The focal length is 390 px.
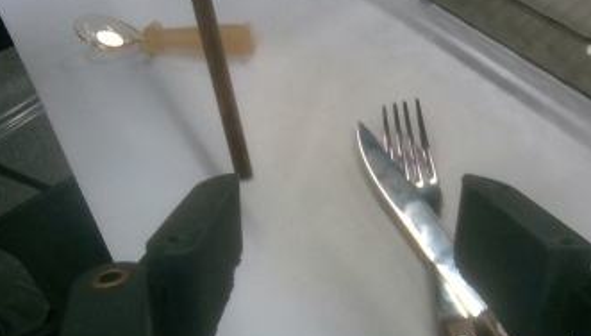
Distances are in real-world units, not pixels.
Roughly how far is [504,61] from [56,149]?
1225 millimetres

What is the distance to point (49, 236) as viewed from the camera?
367mm

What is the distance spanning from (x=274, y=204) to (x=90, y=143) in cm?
12.7

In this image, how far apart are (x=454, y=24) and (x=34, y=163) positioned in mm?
1227

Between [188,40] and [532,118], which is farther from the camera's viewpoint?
[188,40]

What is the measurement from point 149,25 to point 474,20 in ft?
0.70

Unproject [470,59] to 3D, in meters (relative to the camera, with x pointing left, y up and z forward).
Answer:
(-0.104, 0.064, 0.225)

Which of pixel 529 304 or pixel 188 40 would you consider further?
pixel 188 40

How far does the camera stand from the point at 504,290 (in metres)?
0.08

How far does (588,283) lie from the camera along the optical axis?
0.07m

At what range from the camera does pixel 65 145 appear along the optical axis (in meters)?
0.25

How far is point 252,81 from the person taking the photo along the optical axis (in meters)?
0.25

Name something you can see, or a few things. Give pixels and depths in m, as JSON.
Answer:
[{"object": "knife", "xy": [404, 201], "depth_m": 0.188}]

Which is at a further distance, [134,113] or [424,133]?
[134,113]

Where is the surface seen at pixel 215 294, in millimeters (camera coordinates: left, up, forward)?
(16, -25, 78)

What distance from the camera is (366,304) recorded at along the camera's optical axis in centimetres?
17.0

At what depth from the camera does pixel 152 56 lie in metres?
0.27

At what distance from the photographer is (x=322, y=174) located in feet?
0.68
